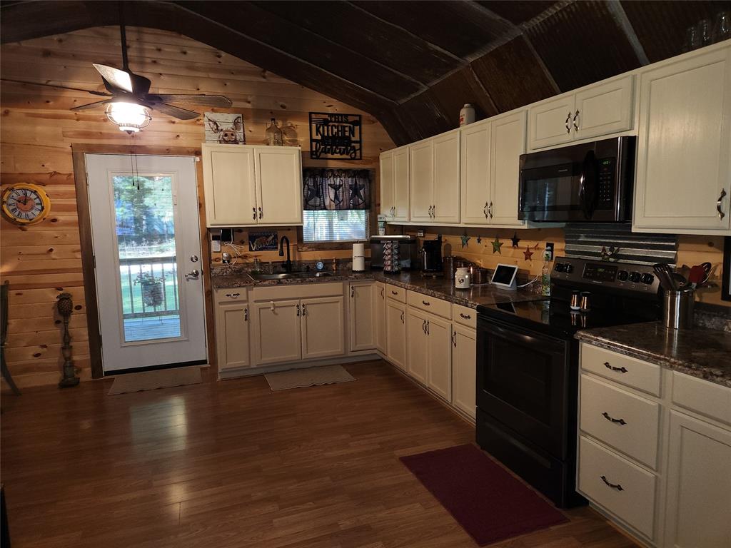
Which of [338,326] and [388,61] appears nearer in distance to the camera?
[388,61]

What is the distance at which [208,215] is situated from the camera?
4.55 metres

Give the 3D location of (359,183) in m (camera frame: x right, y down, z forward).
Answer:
(-0.07, -0.98, 5.32)

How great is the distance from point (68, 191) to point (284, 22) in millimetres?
2432

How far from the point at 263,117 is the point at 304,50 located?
3.32 ft

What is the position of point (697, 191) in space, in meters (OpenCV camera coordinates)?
(1.43, -0.36, 2.12)

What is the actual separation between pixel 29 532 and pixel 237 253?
2.93m

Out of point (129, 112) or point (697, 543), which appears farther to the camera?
point (129, 112)

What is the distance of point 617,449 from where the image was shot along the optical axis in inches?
86.2

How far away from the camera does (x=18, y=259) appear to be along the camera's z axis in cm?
429

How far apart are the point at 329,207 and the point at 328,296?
1041 mm

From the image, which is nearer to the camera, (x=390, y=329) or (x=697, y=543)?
(x=697, y=543)

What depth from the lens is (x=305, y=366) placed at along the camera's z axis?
4.80m

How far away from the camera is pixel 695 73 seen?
2.08 m

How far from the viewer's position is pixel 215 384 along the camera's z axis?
14.6 ft

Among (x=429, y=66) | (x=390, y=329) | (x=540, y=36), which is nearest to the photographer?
(x=540, y=36)

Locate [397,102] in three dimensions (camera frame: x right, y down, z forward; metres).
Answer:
(0.30, -1.62, 4.63)

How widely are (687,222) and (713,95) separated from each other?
1.74 feet

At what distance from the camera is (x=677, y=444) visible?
1.93 m

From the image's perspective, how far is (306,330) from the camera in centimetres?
466

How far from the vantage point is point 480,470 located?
2.85 m

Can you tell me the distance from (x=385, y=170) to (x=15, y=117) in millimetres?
3337

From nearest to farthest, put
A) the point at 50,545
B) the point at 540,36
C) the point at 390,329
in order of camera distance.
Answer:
the point at 50,545 < the point at 540,36 < the point at 390,329
